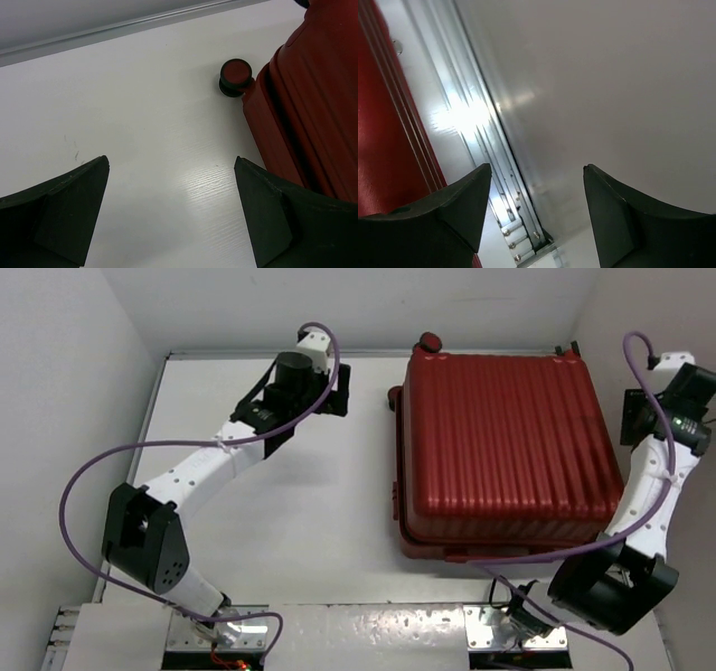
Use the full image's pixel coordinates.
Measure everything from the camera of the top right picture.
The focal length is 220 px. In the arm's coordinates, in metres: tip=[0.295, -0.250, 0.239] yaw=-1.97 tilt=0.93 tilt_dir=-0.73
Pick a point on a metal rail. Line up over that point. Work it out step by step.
Metal rail: at (478, 145)
Spot straight below the gripper: (479, 149)
Gap right in the image ≈ -0.002 m
Gap up in the image ≈ 0.008 m
Image right, in the arm's axes = (cos(yaw), sin(yaw)) = (cos(-1.97), sin(-1.97)) = (-0.389, -0.921)
Image up, in the arm's axes = (-sin(yaw), cos(yaw)) = (0.921, -0.389)
Move = gap right · image right + gap up · image up = -0.002 · (-0.389, -0.921) + 0.008 · (0.921, -0.389) = (0.008, -0.001) m
Goal = tip + move = (0.295, -0.250) + (0.008, -0.001) = (0.303, -0.251) m
Length of the move = √(0.008² + (-0.001)²) = 0.008 m
Lined up to begin with (within 0.02 m)? 0.008 < 0.02, so yes
